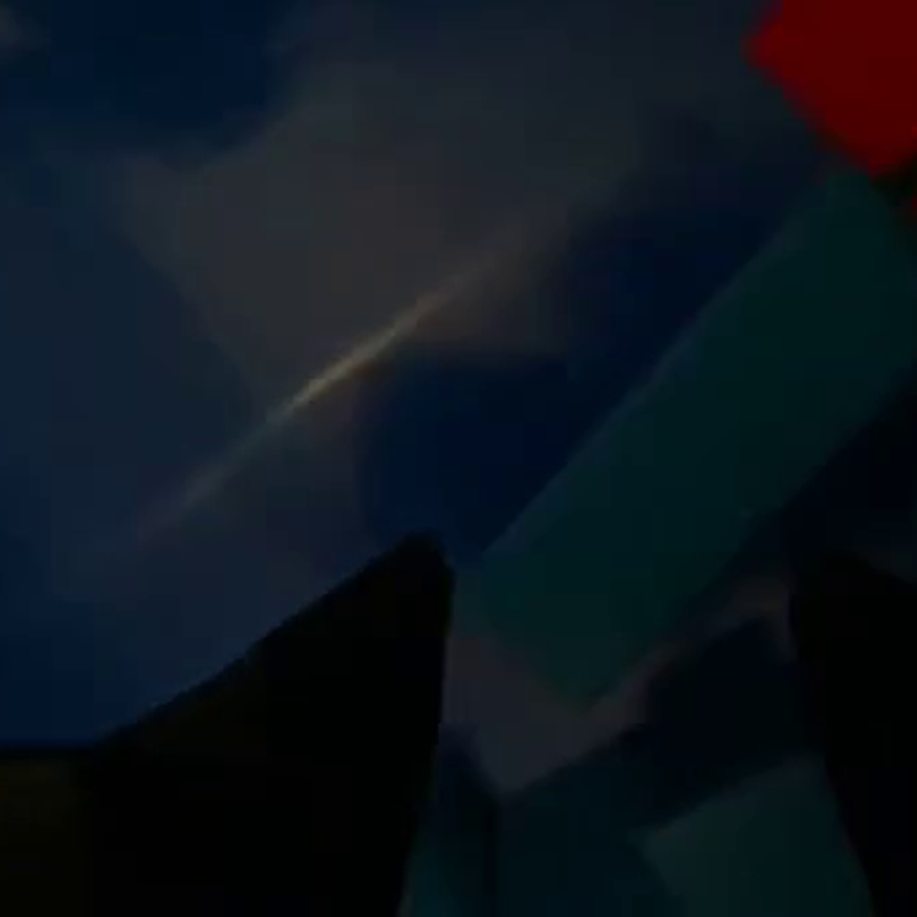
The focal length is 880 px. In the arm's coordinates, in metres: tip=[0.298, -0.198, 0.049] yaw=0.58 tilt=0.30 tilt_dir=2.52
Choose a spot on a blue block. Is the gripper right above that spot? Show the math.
Blue block: pixel (700, 461)
Spot straight below the gripper: (617, 560)
Error right in the picture ~ 0.012 m
Error up in the picture ~ 0.014 m
Picture right, in the arm's axes = (cos(yaw), sin(yaw)) = (cos(0.58), sin(0.58)) = (0.836, 0.548)
Picture up, in the arm's axes = (-sin(yaw), cos(yaw)) = (-0.548, 0.836)
Move = error right * picture right + error up * picture up = 0.012 * (0.836, 0.548) + 0.014 * (-0.548, 0.836) = (0.002, 0.018) m
Goal = tip + move = (0.298, -0.198) + (0.002, 0.018) = (0.300, -0.180) m
Distance to move = sqrt(0.002**2 + 0.018**2) = 0.018 m
Lined up (within 0.02 m)? 0.018 < 0.02, so yes
